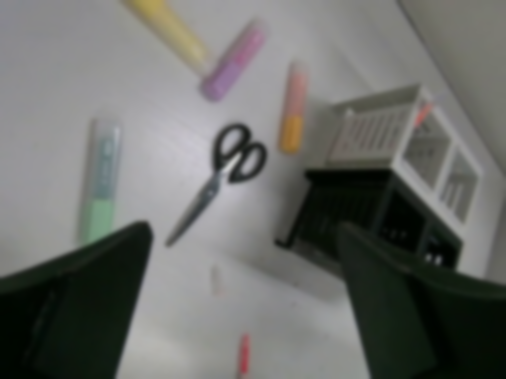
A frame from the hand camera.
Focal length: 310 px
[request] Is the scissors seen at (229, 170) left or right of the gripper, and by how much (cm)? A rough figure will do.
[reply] left: 2 cm
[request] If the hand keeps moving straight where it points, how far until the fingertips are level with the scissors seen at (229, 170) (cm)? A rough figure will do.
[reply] 16 cm
